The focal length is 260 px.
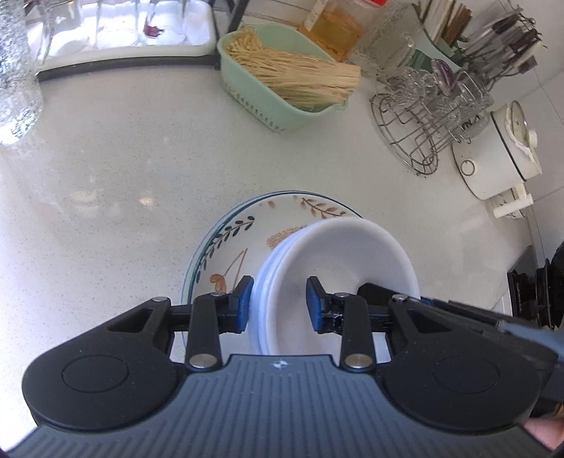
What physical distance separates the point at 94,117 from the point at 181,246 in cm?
16.0

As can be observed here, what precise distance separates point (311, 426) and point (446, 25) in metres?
0.60

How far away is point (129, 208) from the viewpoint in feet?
0.63

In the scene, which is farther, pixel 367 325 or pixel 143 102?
pixel 143 102

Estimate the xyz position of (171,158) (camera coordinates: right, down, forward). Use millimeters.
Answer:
(-100, -57, 221)

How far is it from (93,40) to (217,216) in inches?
11.14

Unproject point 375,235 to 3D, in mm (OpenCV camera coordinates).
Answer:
(59, 9, 162)

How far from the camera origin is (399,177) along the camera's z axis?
0.36m

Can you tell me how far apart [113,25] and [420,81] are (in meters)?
0.43

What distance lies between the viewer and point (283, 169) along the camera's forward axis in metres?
0.27

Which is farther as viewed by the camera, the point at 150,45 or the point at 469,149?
the point at 469,149

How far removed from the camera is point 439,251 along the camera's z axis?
0.35 meters

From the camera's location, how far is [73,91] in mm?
192

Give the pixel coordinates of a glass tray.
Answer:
(123, 31)

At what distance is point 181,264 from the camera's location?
0.647ft

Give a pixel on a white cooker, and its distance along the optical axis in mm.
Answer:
(494, 155), 390 mm

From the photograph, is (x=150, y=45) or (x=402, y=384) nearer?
(x=402, y=384)

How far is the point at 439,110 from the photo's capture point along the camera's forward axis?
0.38 meters

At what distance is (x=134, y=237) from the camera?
18.7cm
